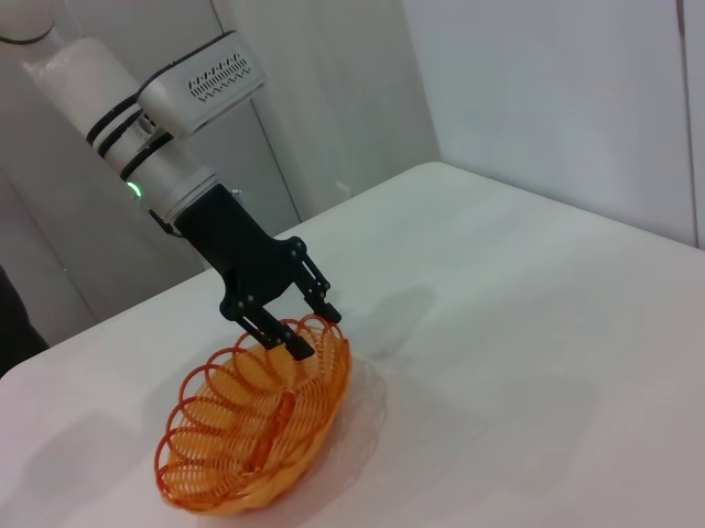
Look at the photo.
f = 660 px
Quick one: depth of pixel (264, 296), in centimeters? Roughly 49.7 centimeters.
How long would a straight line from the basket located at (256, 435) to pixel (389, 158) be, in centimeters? About 95.6 centimeters apart.
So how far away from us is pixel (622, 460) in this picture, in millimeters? Approximately 424 millimeters.
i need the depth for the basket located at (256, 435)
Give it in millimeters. 498 millimeters or so.
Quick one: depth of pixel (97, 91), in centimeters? Around 45.6 centimeters.
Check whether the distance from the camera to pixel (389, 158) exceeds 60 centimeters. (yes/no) yes
